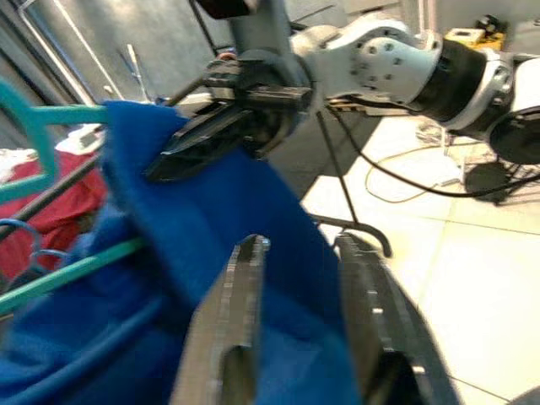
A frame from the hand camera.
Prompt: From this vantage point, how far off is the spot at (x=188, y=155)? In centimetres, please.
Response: 20.0 cm.

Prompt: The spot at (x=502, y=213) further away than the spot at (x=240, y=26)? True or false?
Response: True.

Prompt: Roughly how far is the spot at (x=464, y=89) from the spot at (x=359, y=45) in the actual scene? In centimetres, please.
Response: 9.3 cm.

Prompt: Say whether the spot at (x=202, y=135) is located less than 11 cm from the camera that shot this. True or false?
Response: False.

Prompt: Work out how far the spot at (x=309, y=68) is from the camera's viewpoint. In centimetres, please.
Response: 26.4 cm.

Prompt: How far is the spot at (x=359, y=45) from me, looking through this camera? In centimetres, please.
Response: 27.0 cm.

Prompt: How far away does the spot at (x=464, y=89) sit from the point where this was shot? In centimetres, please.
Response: 27.5 cm.

